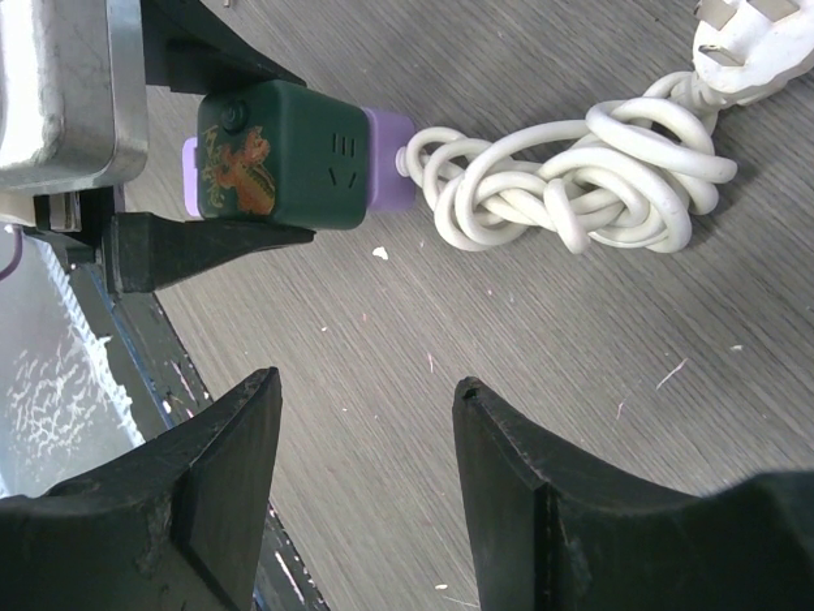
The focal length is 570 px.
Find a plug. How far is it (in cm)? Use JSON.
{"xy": [763, 39], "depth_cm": 15.5}
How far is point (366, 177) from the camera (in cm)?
26.0
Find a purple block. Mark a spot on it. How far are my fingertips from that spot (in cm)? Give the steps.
Where the fingertips would meet: at (364, 388), depth ~ 14.9 cm
Purple block: at (392, 189), depth ~ 27.6 cm
Forward = object depth - fingertip depth = 27.6 - 14.9 = 12.7 cm
Right of the fingertips ~ 1.1 cm
Down from the fingertips ~ -8.2 cm
Straight-line distance = sqrt(forward**2 + right**2 + down**2) = sqrt(12.7**2 + 1.1**2 + (-8.2)**2) = 15.2 cm
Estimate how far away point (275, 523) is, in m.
0.392
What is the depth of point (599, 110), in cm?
19.7
